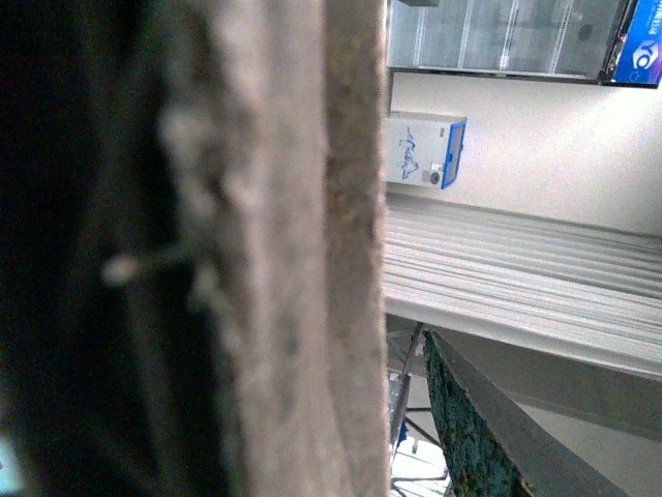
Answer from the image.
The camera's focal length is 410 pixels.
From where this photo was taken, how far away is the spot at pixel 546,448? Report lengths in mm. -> 66 mm
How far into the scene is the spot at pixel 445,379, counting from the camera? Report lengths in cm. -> 8.7 cm
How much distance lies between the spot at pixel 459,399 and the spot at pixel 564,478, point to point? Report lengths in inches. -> 0.9 in
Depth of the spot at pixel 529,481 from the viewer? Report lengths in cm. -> 6.0 cm
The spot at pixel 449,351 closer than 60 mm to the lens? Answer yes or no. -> no
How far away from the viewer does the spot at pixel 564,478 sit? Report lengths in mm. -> 60 mm
